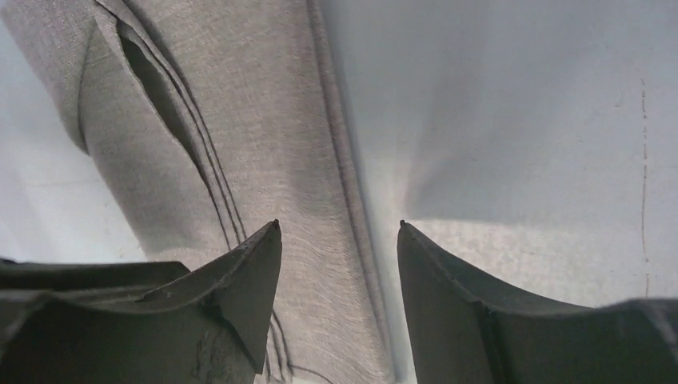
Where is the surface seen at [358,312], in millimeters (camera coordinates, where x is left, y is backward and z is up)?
(-9, -185, -65)

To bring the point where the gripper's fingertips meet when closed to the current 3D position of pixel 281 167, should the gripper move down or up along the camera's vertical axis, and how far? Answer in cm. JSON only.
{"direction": "up", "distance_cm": 2.9}

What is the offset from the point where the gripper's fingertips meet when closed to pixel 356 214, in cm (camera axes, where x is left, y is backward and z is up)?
(-0.8, -1.5, 0.6)

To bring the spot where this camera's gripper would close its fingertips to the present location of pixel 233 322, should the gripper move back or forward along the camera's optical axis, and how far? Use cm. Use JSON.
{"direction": "back", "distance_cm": 6.4}

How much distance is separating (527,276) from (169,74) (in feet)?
0.634

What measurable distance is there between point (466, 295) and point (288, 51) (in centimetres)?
11.9

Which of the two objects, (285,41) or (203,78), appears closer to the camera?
(285,41)

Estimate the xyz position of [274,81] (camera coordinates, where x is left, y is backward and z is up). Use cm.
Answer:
(3.0, -15.3, 4.9)

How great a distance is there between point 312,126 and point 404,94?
4.4 centimetres

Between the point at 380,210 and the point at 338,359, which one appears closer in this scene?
the point at 380,210

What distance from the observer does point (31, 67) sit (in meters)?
0.199

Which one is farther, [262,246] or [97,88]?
[97,88]

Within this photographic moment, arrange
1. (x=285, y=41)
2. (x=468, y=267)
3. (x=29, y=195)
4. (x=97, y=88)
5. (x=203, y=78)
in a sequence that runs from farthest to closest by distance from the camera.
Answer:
(x=29, y=195) > (x=97, y=88) > (x=203, y=78) > (x=285, y=41) > (x=468, y=267)

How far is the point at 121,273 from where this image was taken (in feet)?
0.596

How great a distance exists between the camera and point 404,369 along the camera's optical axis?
19.7 centimetres

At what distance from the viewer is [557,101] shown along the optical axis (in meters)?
0.116

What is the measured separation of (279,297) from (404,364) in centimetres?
8.3

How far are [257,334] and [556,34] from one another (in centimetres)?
13.5

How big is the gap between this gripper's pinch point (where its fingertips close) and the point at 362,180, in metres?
0.026

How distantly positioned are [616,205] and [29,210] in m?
0.408

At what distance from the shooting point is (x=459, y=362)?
75 mm

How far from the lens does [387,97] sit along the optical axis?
137mm

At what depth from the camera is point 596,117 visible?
0.372 feet

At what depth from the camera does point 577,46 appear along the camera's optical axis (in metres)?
0.108

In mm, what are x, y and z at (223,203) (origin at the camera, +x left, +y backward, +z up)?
(68, -197, -7)

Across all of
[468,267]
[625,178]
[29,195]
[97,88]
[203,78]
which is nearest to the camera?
[468,267]

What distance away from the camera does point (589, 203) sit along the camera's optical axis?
125 millimetres
